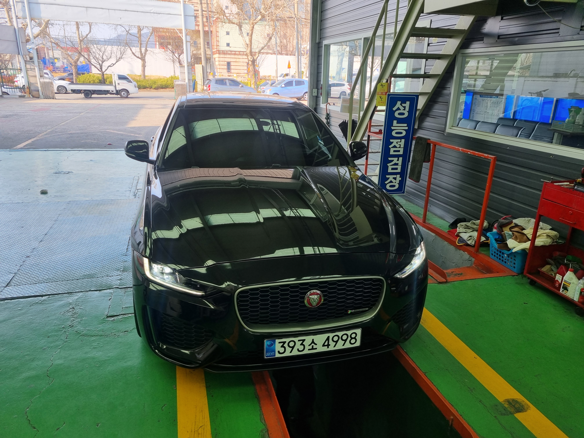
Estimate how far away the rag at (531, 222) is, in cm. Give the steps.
Edge pixels: (513, 219), (551, 228)
Actual size ≈ 35.7 cm
Size in the image = √((551 - 513)² + (228 - 219)²) = 39 px
Focal length ≈ 440 px
Distance from the camera = focal length × actual size / size in the image = 440 × 35.7 / 39 = 402.8 cm
